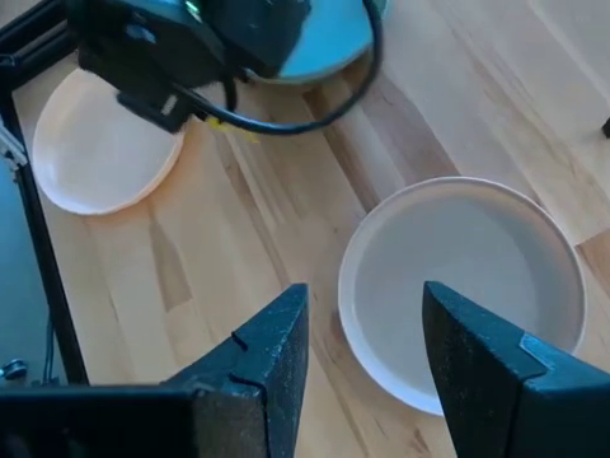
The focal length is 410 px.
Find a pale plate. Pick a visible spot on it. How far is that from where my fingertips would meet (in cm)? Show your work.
Where the fingertips would meet: at (369, 300), depth ≈ 10.9 cm
Pale plate: at (458, 233), depth ≈ 34.8 cm
Forward = object depth - fingertip depth = 34.8 - 10.9 = 23.9 cm
Right of the fingertips ≈ 9.8 cm
Down from the fingertips ≈ -1.6 cm
Distance = √(forward² + right² + down²) = √(23.9² + 9.8² + (-1.6)²) = 25.9 cm
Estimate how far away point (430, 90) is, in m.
0.383
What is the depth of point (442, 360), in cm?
9.0
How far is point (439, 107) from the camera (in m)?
0.377
